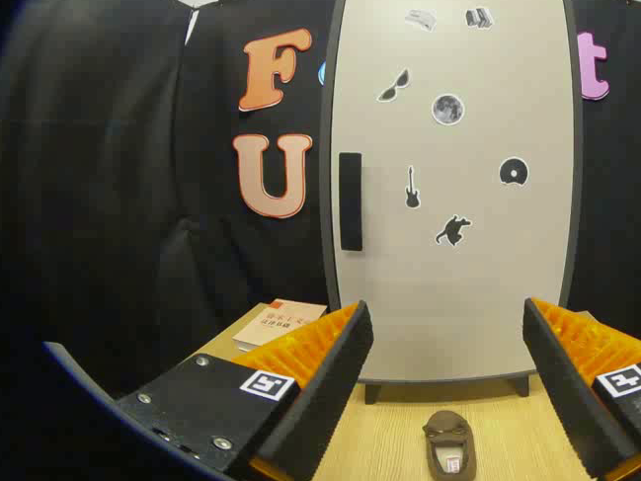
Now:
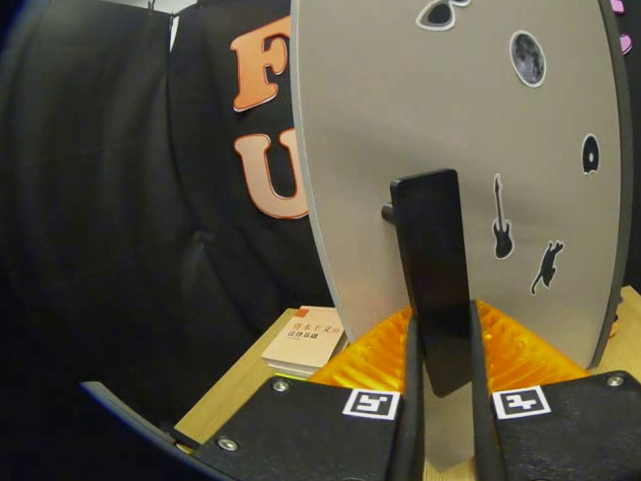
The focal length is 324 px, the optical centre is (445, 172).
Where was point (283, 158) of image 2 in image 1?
[279, 161]
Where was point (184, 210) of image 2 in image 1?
[175, 196]
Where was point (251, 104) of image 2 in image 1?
[255, 106]
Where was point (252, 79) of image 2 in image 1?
[260, 83]
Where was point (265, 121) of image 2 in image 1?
[266, 124]
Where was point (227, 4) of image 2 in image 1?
[246, 8]
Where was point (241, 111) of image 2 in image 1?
[245, 111]
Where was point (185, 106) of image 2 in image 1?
[193, 100]
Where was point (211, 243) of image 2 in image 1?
[196, 229]
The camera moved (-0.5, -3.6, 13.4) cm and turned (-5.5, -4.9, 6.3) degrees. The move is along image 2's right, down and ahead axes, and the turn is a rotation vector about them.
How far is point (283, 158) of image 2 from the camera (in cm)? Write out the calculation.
Same point in image 1: (279, 161)
Lens distortion: too large to triangulate
Depth ≈ 83.3 cm
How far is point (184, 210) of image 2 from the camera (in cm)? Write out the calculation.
Same point in image 1: (175, 196)
Lens distortion: too large to triangulate
Depth ≈ 82.8 cm
